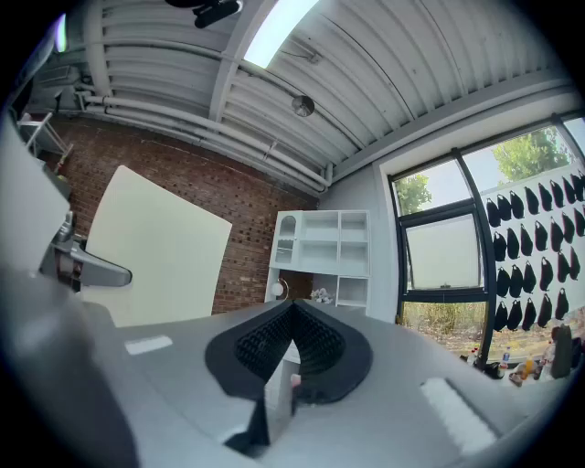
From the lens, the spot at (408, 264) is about one hundred twenty-five centimetres away.
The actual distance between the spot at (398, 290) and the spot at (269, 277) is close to one hundred thirty-four centimetres.
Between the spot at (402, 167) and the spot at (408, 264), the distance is one hundred twenty centimetres.
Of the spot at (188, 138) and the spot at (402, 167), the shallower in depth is the spot at (188, 138).
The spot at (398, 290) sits one hundred sixteen centimetres from the camera.
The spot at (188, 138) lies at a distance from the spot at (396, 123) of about two hundred forty-two centimetres.
